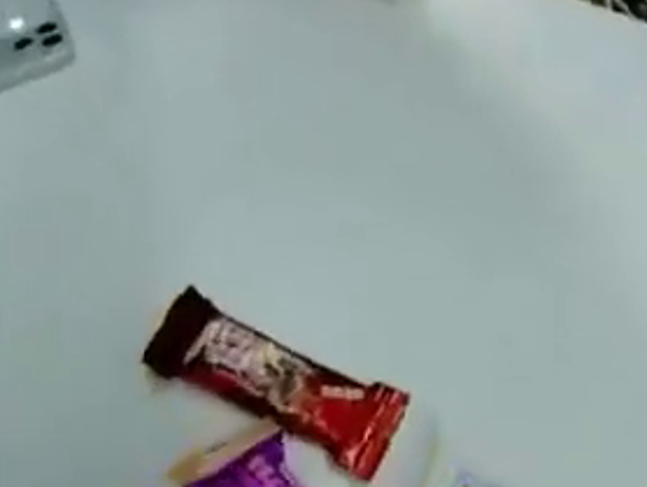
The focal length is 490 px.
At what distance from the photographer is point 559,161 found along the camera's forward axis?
0.999 ft

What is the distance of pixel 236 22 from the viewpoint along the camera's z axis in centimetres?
32.3

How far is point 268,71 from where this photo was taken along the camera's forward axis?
0.294 meters

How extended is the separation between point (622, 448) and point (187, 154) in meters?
0.263

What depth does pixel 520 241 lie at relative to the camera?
0.832 feet

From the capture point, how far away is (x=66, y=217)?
206 millimetres

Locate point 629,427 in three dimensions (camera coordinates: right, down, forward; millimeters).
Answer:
(156, 89, 201)

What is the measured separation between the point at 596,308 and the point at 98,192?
0.264 meters

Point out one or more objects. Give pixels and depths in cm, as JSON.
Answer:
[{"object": "round white table", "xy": [12, 304], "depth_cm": 17.7}]

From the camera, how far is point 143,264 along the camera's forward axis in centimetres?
20.1

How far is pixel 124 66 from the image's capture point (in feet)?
0.902

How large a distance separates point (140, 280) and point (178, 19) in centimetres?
21.3

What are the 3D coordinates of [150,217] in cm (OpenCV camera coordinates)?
(-7.9, -1.2, 21.5)

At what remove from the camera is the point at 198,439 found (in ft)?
0.542

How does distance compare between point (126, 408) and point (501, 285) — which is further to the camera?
point (501, 285)

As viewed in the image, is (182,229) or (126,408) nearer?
(126,408)

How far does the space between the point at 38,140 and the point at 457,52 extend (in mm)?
302

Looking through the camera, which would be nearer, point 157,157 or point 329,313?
point 329,313
